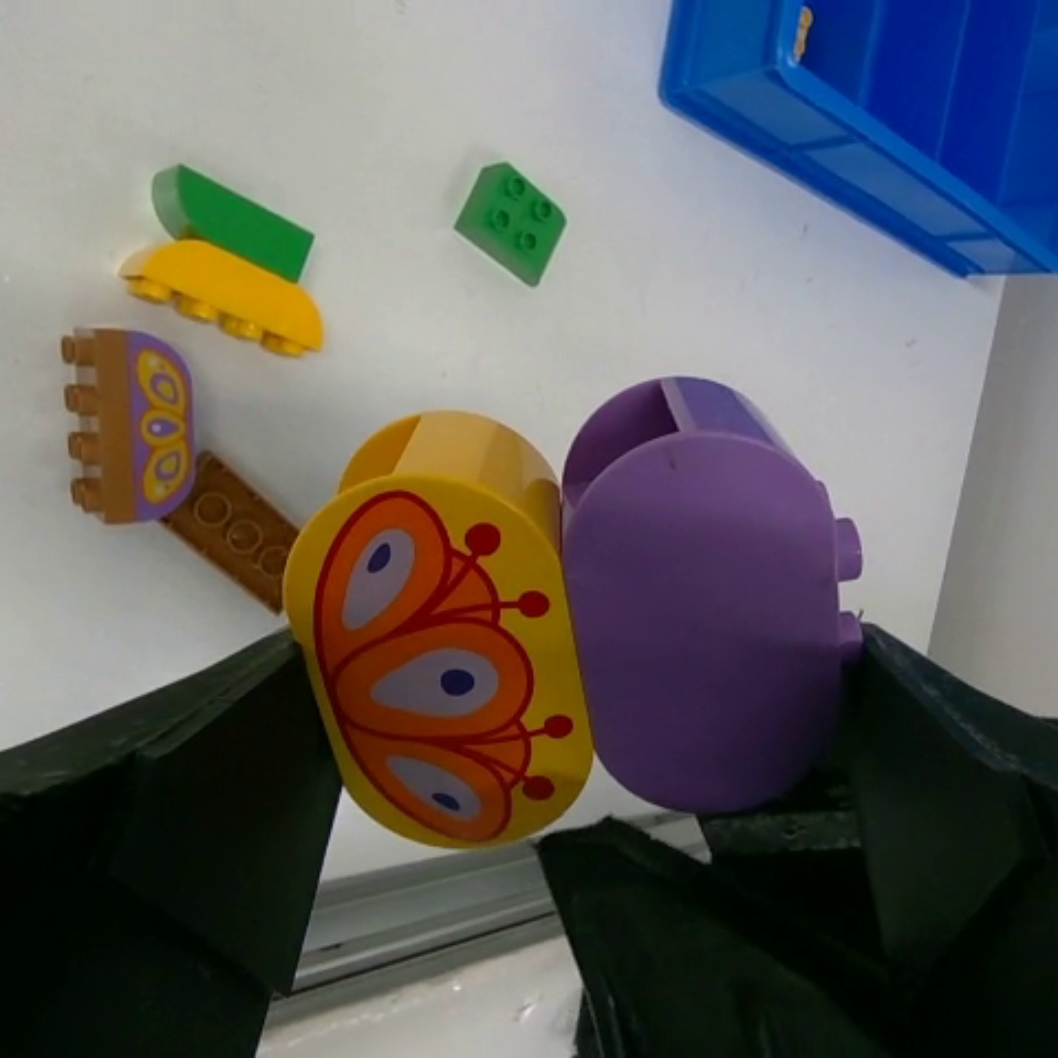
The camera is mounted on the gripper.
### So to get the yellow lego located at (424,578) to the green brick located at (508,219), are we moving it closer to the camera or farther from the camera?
farther

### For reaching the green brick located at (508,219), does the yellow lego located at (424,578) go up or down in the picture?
up

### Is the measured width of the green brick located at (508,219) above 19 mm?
yes

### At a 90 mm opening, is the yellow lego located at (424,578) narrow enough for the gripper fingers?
yes

